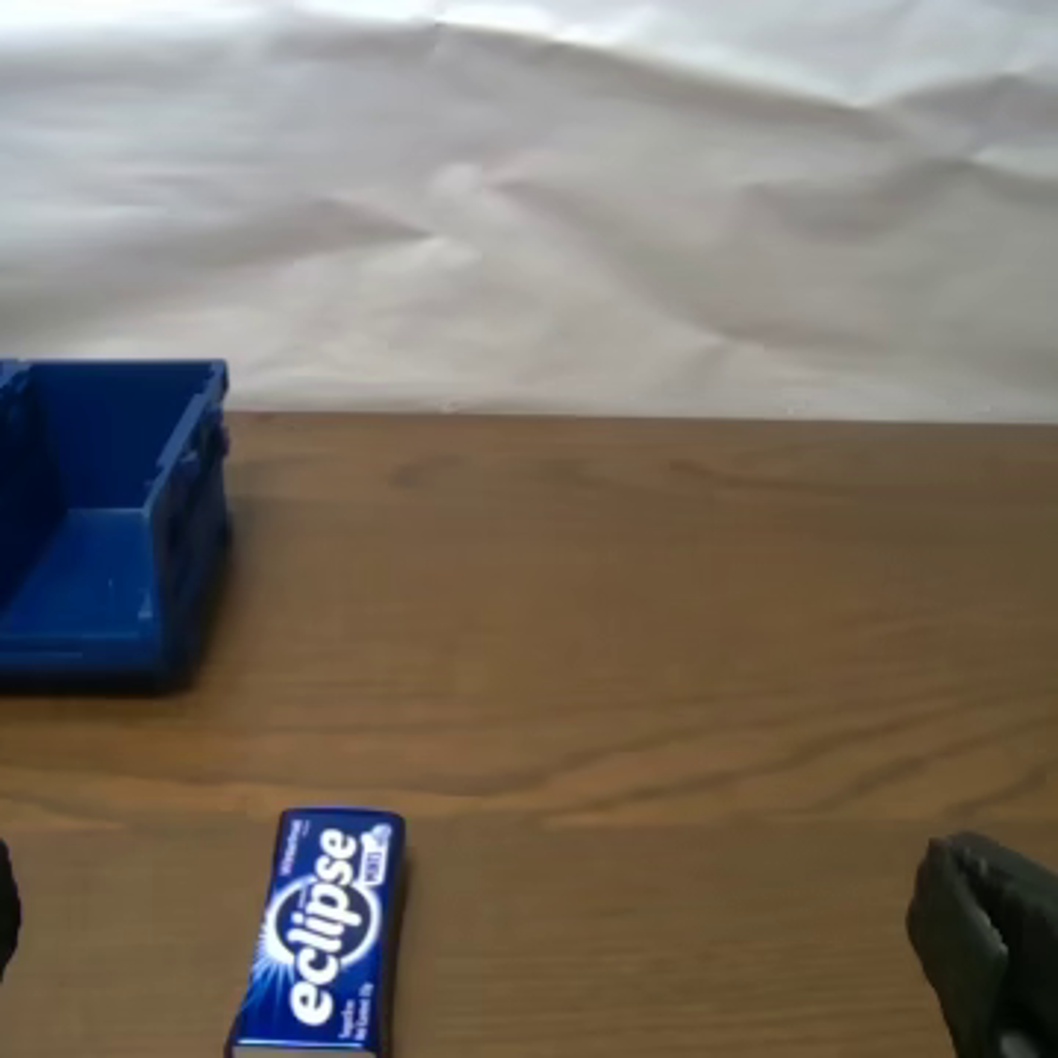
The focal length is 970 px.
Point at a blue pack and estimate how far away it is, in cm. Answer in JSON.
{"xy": [315, 1009], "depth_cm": 24.2}
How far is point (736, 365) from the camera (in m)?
0.616
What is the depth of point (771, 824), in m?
0.329
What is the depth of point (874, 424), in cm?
63.6
